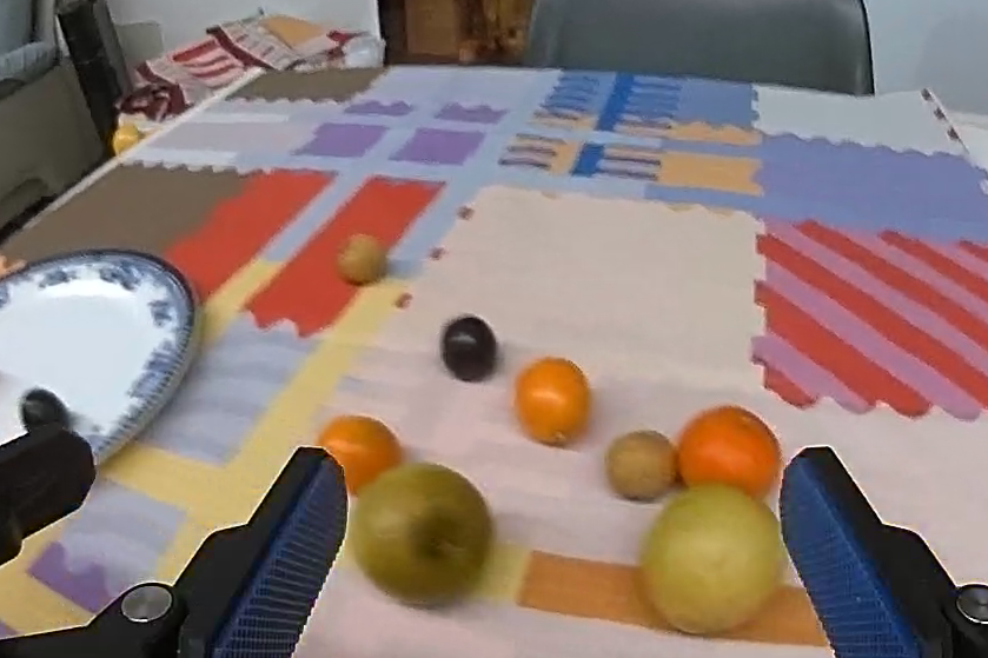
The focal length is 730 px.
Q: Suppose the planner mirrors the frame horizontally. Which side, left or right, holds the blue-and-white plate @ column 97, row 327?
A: right
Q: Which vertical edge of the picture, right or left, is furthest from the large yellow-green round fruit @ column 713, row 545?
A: left
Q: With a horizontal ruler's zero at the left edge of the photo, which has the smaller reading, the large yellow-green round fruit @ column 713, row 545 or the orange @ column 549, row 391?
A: the orange
